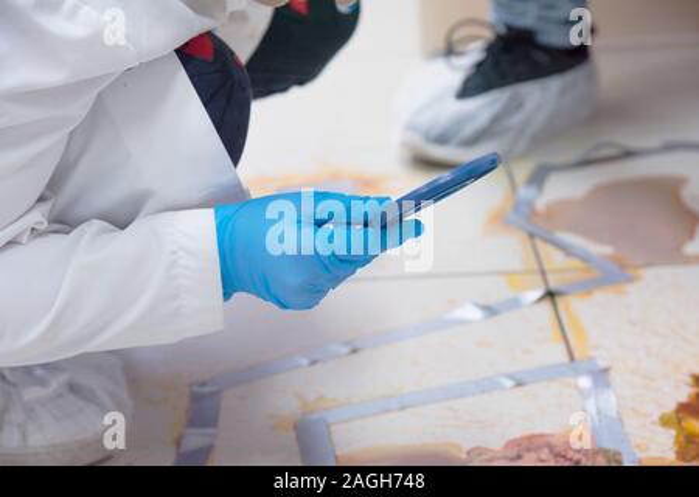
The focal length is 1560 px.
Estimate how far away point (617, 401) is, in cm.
147.3
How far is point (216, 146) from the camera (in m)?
1.341
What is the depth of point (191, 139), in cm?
133.5
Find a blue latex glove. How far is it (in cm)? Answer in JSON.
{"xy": [300, 229], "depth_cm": 128.6}
